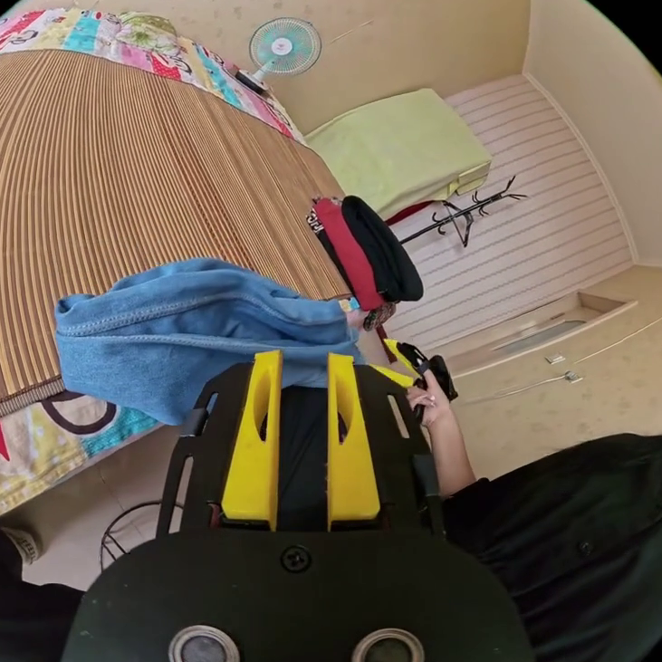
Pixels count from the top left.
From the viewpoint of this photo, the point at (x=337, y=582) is 4cm away.
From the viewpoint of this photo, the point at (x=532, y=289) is 229cm away.
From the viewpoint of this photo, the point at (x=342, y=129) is 206cm away.
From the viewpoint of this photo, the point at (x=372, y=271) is 88cm away.
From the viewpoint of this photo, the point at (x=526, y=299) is 235cm away.
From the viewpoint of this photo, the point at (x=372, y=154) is 207cm away.
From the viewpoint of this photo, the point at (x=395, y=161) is 204cm away.
